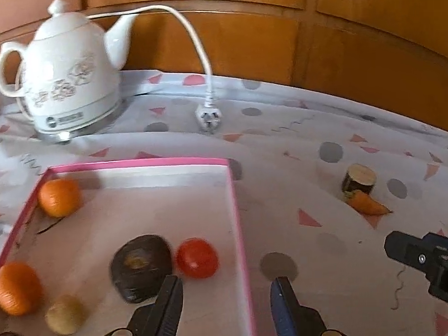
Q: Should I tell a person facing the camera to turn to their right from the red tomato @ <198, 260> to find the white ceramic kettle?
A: Yes
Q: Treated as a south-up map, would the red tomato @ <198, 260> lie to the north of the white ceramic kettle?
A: Yes
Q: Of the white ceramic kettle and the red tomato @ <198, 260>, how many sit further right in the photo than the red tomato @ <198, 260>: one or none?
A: None
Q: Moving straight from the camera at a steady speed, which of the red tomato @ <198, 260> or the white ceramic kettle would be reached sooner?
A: The red tomato
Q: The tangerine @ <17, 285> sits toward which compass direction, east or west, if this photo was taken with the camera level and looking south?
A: East
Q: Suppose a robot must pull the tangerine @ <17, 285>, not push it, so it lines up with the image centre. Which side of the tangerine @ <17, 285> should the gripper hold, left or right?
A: Right
